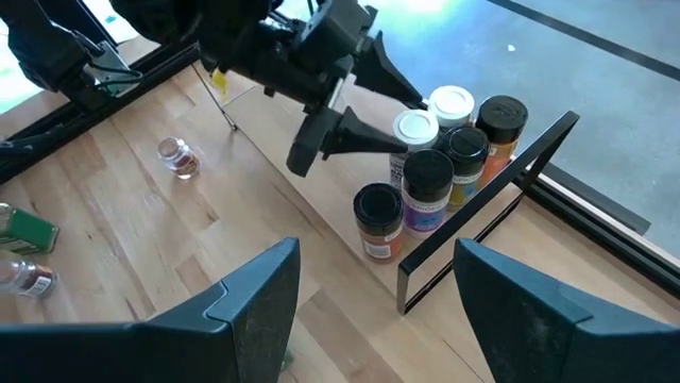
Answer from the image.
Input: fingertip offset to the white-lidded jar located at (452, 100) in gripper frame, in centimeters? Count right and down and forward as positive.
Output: [+9.5, -2.1, +26.2]
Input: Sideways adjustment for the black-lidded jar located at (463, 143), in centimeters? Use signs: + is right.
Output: +9.9
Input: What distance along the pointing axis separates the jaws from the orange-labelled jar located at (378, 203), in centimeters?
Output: 18.8
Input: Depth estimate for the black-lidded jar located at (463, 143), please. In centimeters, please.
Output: 32.4
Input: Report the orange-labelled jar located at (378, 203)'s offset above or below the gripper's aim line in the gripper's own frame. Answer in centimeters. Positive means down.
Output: +6.1
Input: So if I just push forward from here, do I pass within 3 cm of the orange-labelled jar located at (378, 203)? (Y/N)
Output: N.
